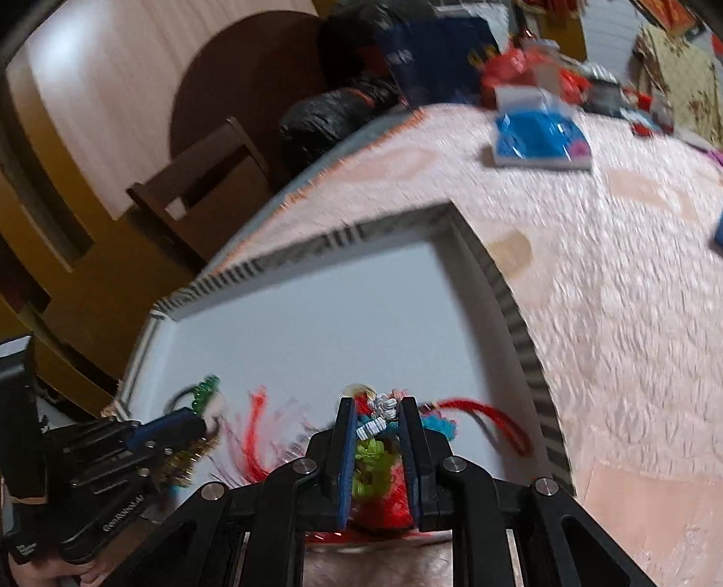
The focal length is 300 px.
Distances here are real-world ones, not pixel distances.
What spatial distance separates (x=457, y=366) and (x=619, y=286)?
0.480 feet

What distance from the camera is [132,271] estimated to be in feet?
1.87

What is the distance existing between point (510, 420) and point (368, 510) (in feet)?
0.28

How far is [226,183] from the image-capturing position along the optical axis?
73.0 centimetres

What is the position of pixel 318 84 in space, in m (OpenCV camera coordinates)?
(-0.192, -0.932, 1.089)

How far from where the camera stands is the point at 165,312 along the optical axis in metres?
0.30

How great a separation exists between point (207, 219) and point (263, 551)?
0.78 m

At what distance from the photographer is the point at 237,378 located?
0.22 meters

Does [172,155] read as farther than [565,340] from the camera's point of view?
Yes

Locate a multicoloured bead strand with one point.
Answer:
(371,466)

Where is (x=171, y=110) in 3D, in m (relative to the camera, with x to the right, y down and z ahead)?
(-0.609, -0.618, 0.697)

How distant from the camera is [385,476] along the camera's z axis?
4.87 inches

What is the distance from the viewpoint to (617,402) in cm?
11.6

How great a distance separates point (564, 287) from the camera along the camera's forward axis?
183 millimetres

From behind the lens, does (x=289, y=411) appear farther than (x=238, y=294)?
No

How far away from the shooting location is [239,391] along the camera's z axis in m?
0.21

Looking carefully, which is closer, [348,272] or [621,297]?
[621,297]

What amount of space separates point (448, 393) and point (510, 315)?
56 millimetres
